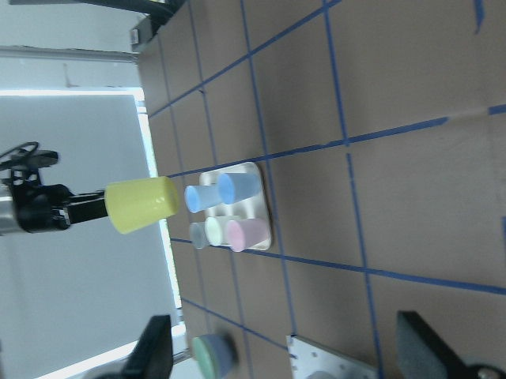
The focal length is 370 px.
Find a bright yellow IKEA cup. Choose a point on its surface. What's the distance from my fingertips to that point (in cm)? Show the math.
Where the fingertips would meet: pixel (281, 321), depth ≈ 16.0 cm
Bright yellow IKEA cup: pixel (137, 203), depth ≈ 59.9 cm
Ahead = object depth − fingertip depth = 59.9 − 16.0 = 43.9 cm
Right of the fingertips ≈ -20.2 cm
Down from the fingertips ≈ -3.5 cm
Straight-line distance = √(ahead² + right² + down²) = √(43.9² + (-20.2)² + (-3.5)²) = 48.5 cm
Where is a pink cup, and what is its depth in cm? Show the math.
Position in the image: (245, 233)
Edges: (227, 236), (269, 233)
Apparent span = √((269 − 227)² + (236 − 233)²) = 42 px
Physical span ≈ 10.1 cm
Depth = focal length × physical span ÷ apparent span = 370 × 10.1 ÷ 42 = 89.0 cm
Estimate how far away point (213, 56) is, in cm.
97.6
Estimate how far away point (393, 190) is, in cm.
60.1
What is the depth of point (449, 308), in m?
0.552
